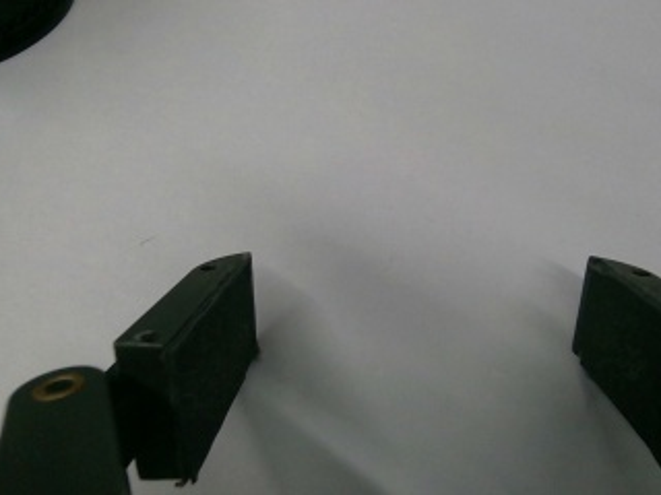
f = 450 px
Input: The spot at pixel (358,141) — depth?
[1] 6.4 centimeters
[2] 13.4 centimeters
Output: [2]
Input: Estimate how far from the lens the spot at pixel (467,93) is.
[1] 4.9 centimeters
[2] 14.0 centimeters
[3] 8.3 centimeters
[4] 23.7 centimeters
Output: [2]
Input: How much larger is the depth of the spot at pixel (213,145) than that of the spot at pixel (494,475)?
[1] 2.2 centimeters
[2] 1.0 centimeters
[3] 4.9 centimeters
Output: [3]
